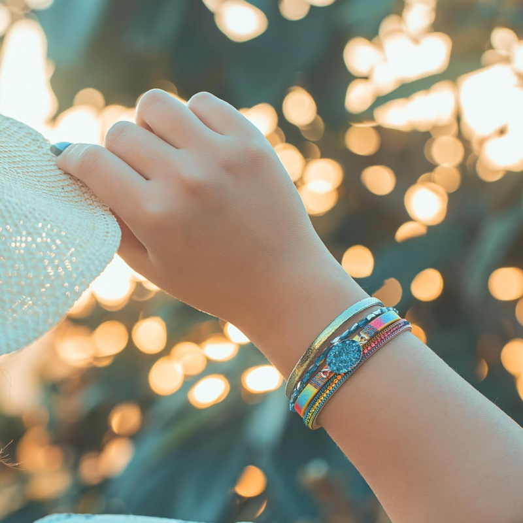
Teleop here, how wide is the blue druzy stone seen at (344, 356) so I can set the jaws (meters)?
Approximately 0.017 meters.

Guess how far the gold glitter strap seen at (324, 338) is from the lens. (in meters)
0.398 meters from the camera.

Looking at this picture, how long is the gold glitter strap seen at (324, 338) (meters)?
I'd put the gold glitter strap seen at (324, 338) at 0.058 meters.

Depth estimate for the blue druzy stone seen at (344, 356), please. (in meters)
About 0.390 meters.

